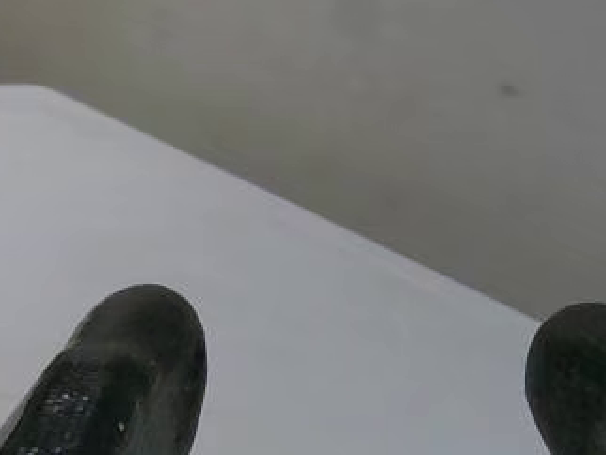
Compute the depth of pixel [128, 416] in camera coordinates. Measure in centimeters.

About 6.9cm.

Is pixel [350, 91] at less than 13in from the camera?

no

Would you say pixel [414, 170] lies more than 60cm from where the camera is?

yes

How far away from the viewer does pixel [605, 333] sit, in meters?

Close to 0.088m.

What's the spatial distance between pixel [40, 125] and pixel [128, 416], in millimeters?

roughly 755mm

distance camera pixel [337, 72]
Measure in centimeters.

I'd say 79.2cm.

